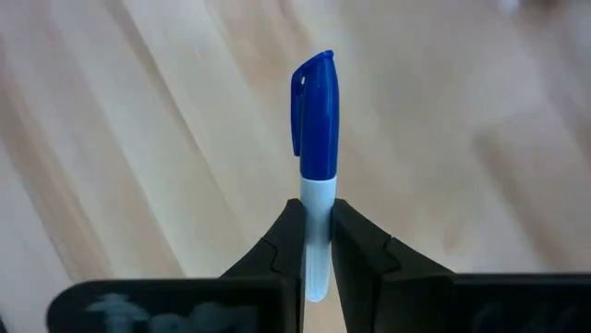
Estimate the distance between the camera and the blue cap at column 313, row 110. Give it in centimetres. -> 9.0 cm
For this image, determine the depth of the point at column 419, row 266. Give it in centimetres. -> 6.3 cm
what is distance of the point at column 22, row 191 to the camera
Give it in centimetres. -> 20.3 cm
